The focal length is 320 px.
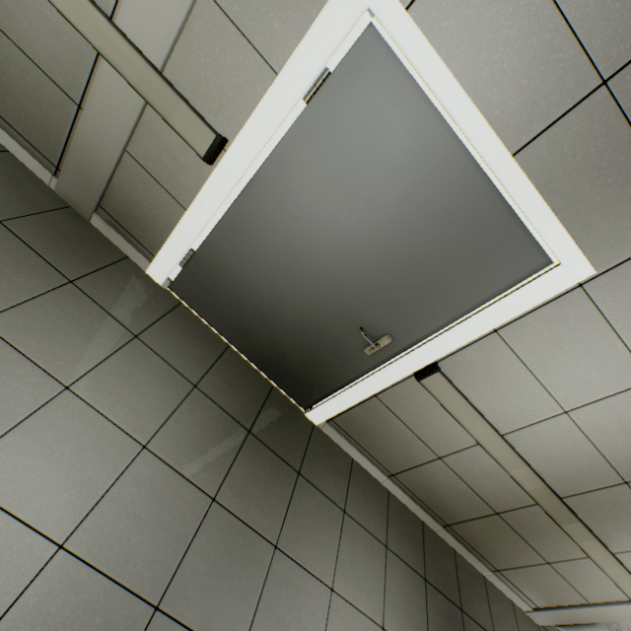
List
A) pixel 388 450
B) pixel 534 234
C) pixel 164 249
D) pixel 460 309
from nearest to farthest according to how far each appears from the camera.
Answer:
pixel 534 234 < pixel 460 309 < pixel 164 249 < pixel 388 450

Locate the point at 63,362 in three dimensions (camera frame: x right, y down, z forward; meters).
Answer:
(-1.35, 0.25, 1.69)

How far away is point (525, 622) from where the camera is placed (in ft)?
10.8

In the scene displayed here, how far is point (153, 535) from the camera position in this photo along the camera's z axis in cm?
154

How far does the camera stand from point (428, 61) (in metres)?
1.43

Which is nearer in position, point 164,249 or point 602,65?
point 602,65

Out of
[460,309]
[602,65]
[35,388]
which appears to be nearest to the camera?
[602,65]

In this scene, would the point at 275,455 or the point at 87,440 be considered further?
the point at 275,455

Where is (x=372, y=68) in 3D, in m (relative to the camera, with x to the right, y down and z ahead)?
(0.27, -1.17, 1.50)

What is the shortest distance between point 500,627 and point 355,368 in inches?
118

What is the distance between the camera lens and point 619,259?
1647mm

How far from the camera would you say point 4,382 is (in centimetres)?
148

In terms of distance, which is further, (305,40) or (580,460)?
(580,460)

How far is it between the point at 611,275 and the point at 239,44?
7.50 feet

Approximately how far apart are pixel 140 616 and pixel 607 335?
2772 millimetres

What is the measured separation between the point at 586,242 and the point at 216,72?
2.14 m

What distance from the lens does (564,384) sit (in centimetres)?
205

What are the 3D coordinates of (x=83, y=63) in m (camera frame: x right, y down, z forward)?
(-1.33, -1.44, 1.80)

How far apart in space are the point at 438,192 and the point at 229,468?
2.05m

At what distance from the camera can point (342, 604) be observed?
202 cm

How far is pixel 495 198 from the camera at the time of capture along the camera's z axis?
5.35ft

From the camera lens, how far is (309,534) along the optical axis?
83.8 inches

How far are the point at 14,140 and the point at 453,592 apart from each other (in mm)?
4913
